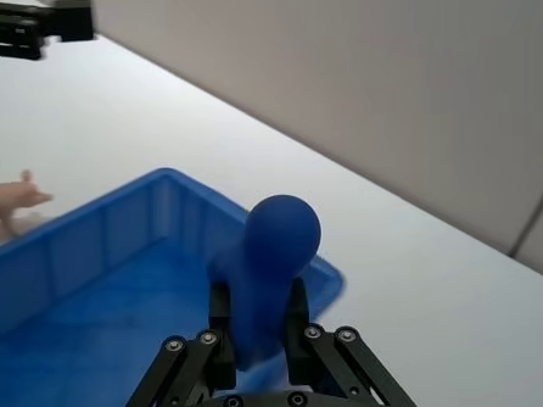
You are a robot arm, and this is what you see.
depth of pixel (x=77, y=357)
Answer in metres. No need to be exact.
approx. 0.32 metres
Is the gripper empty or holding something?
It is holding something.
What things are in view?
A blue bin, a blue round-topped object, black gripper jaws, a small pinkish-tan figure, and a black device at the top left
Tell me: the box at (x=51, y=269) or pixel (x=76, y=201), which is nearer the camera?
the box at (x=51, y=269)
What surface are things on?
A plain white surface
